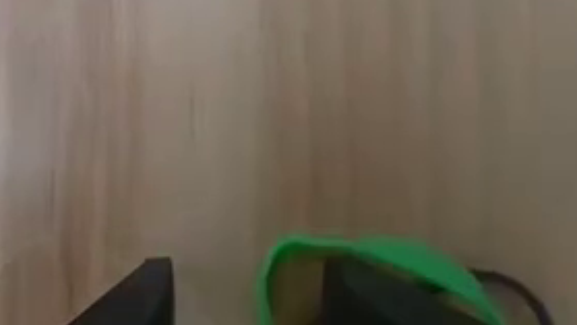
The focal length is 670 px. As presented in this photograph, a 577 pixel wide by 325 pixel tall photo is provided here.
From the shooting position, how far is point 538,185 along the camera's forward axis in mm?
124

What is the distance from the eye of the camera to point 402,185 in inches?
4.68

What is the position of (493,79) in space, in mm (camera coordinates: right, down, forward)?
(34, -14, 121)

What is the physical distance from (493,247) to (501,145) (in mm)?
18

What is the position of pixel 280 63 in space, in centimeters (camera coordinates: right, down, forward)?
(-0.2, -1.6, 11.3)

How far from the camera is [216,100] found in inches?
4.37

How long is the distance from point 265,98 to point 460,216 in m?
0.040

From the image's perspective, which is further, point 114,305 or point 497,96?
point 497,96

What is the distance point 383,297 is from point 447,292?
0.100ft

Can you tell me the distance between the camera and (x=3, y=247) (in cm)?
10.5

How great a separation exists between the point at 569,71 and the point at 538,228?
0.091ft

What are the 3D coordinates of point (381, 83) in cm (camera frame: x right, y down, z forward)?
(1.5, -1.3, 11.7)

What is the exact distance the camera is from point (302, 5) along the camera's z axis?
0.371ft

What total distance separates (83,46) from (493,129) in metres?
0.071

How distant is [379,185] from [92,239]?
4.9 cm

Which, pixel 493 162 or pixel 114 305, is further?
pixel 493 162

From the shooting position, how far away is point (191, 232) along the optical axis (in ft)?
0.366

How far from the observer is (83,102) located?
10.6 centimetres

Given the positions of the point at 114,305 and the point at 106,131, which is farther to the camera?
the point at 106,131

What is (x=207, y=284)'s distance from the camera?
0.113m

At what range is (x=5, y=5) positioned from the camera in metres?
0.102
